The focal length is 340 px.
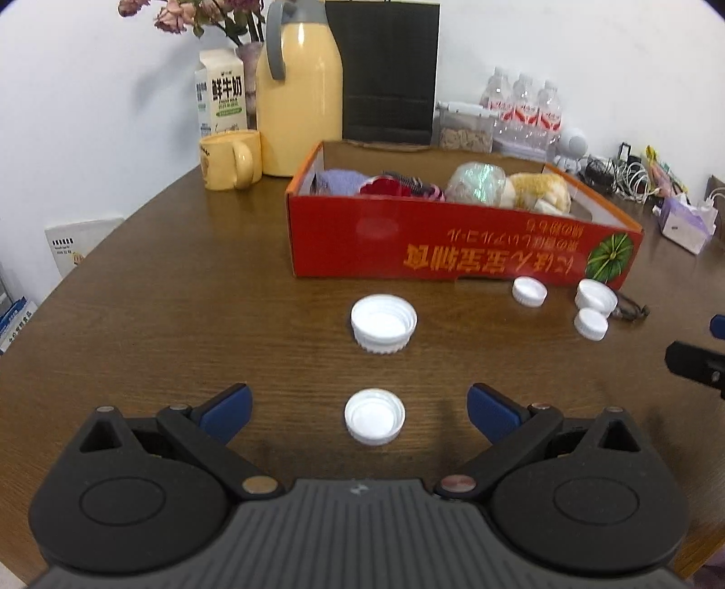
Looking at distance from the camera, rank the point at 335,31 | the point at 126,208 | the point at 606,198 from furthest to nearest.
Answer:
the point at 126,208
the point at 606,198
the point at 335,31

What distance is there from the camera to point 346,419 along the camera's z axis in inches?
6.32

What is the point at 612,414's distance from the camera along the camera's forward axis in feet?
0.252

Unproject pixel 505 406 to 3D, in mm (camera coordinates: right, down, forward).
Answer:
(50, 36, 106)

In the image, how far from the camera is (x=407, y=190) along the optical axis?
0.273 meters

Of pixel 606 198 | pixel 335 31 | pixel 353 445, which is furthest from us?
pixel 606 198

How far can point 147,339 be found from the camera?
210 millimetres

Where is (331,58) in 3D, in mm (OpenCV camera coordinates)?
(-45, -369, 414)

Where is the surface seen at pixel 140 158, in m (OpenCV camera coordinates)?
(-0.574, -0.378, 0.689)

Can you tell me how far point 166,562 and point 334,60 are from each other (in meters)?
0.565

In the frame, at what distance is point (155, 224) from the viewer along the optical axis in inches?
14.39

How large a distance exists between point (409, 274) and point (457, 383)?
0.105 meters

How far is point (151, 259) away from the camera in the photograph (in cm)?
29.9

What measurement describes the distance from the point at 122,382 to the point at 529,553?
0.754 ft

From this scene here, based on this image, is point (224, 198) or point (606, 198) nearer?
point (224, 198)

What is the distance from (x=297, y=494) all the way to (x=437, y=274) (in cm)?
23.1

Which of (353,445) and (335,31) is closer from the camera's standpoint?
(353,445)

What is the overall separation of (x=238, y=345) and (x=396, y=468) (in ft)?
0.417

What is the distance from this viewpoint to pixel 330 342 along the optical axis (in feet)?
0.710

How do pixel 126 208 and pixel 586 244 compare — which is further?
pixel 126 208

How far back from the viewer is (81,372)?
7.01 inches

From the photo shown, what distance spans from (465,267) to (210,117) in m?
0.508

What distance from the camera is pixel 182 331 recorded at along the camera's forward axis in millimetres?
218
